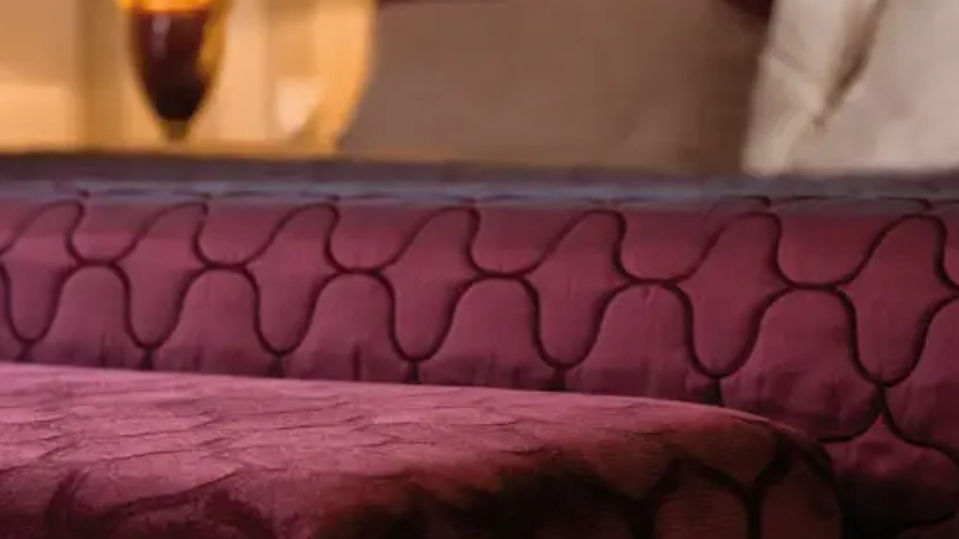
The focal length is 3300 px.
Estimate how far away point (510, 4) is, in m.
4.164
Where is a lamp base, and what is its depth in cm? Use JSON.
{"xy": [176, 29], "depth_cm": 482.7}
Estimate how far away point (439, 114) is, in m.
4.097
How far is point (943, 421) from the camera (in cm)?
288.1
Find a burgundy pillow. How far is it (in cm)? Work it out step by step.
Position in the image: (571, 54)
Endpoints: (370, 79), (765, 33)
Apparent size = sqrt((765 - 370)^2 + (79 - 33)^2) = 398 px
Physical size ≈ 49.5 cm
Depth = focal length * physical size / apparent size = 3300 * 49.5 / 398 = 410.4 cm
